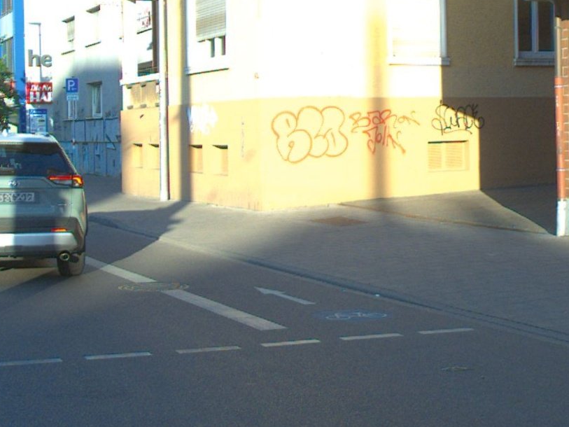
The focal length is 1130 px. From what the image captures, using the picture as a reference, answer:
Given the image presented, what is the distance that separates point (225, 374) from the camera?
7.52 metres

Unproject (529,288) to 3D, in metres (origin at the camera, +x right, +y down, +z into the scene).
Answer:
(2.45, 0.71, 11.29)

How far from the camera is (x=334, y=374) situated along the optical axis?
7.62 metres

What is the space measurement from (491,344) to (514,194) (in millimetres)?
13698

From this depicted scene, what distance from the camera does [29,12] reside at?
57.4 meters

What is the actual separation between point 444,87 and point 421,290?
12.7 m

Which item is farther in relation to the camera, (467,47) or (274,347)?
(467,47)

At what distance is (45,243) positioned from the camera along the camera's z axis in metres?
12.3

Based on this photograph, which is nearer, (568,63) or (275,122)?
(568,63)

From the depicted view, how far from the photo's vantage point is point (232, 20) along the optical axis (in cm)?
2338

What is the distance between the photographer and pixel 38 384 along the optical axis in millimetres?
7304

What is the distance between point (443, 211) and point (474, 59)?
5.34 metres

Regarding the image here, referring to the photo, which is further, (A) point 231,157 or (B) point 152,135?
(B) point 152,135

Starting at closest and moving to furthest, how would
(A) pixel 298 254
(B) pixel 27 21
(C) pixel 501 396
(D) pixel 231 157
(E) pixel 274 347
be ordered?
(C) pixel 501 396
(E) pixel 274 347
(A) pixel 298 254
(D) pixel 231 157
(B) pixel 27 21

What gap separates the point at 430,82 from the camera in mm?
23390

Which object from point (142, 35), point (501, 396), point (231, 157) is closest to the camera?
point (501, 396)

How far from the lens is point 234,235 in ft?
59.5

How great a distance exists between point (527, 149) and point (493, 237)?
9254mm

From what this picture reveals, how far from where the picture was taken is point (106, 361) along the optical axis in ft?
26.5

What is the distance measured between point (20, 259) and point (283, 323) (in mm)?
4044

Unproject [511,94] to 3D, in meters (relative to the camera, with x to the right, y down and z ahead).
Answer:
(4.90, -2.43, 24.12)

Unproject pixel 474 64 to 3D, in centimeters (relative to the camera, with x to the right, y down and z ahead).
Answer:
(404, -302, 2376)

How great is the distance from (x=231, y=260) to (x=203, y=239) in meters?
2.90
